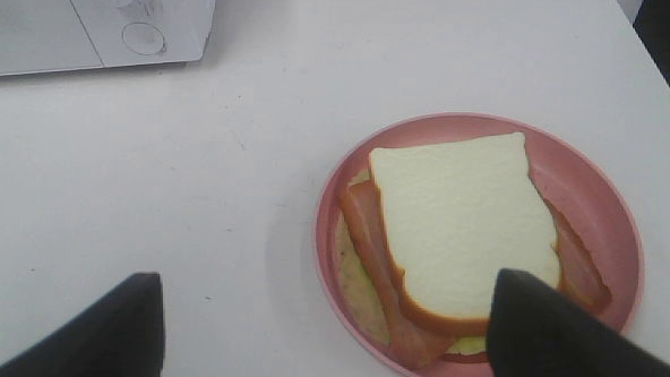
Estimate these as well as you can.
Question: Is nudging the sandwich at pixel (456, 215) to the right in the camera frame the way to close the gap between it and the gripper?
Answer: no

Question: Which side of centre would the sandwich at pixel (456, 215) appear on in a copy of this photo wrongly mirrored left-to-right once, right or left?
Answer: left

